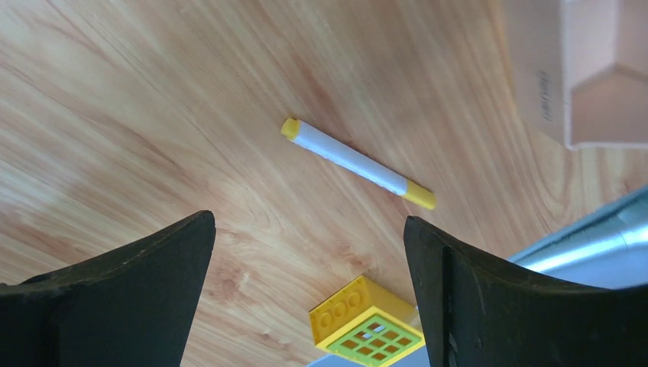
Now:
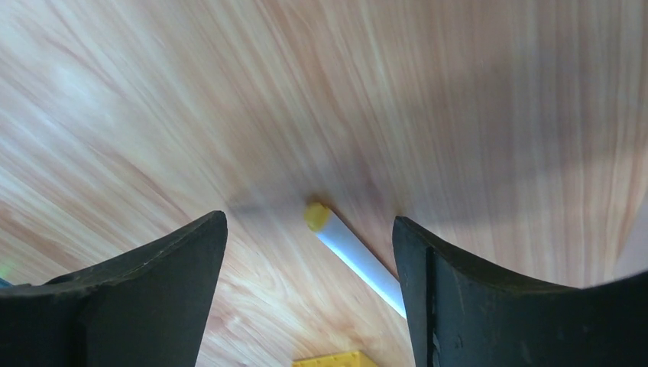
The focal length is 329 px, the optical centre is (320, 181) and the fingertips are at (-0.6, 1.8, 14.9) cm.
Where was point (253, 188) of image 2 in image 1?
[225, 116]
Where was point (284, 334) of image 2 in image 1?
[292, 279]
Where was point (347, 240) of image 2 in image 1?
[319, 135]
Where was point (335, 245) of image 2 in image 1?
[312, 141]
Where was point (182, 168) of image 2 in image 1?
[165, 115]
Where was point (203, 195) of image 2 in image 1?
[187, 137]
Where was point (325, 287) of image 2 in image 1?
[310, 205]
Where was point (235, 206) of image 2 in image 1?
[214, 138]
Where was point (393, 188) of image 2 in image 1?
[335, 85]
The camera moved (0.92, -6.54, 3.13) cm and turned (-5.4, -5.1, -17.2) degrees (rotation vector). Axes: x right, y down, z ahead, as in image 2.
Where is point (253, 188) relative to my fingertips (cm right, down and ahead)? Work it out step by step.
Match in image 1: (225, 116)
Lens distortion: small
Without the rotation = (225, 116) rotated by (5.4, 5.1, 17.2) degrees = (282, 64)
Shift in y = 64 - 188 = -124 px
Pixels from centre = 64 - 181 = -117 px
Depth = (focal length · move down - pixels from centre · move ahead) / shift = (329 · (-6.54) - (-117) · 3.13) / (-124) = (-2151.66 - (-366.21)) / (-124) = -1785.45 / (-124) = 14.4 cm
Right of the camera = (x - centre x) · depth / focal length = (253 - 320) · 14.4 / 329 = -2.9 cm
Down from the camera = (y - centre y) · depth / focal length = (188 - 181) · 14.4 / 329 = 0.3 cm
Offset = (right, down, depth) - fingertips = (-2.9, 0.3, 14.4) - (-0.6, 1.8, 14.9) = (-2.3, -1.5, -0.5) cm
Would closing now pinch that exact spot? maybe
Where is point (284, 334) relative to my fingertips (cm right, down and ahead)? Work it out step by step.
Match in image 1: (292, 279)
Lens distortion: small
Without the rotation = (292, 279) rotated by (5.4, 5.1, 17.2) degrees = (299, 238)
Shift in y = 238 - 334 = -96 px
Pixels from centre = 238 - 181 = 57 px
Depth = (focal length · move down - pixels from centre · move ahead) / shift = (329 · (-6.54) - 57 · 3.13) / (-96) = (-2151.66 - 178.41) / (-96) = -2330.07 / (-96) = 24.3 cm
Right of the camera = (x - centre x) · depth / focal length = (284 - 320) · 24.3 / 329 = -2.7 cm
Down from the camera = (y - centre y) · depth / focal length = (334 - 181) · 24.3 / 329 = 11.3 cm
Offset = (right, down, depth) - fingertips = (-2.7, 11.3, 24.3) - (-0.6, 1.8, 14.9) = (-2.1, 9.5, 9.4) cm
Would closing now pinch that exact spot? no
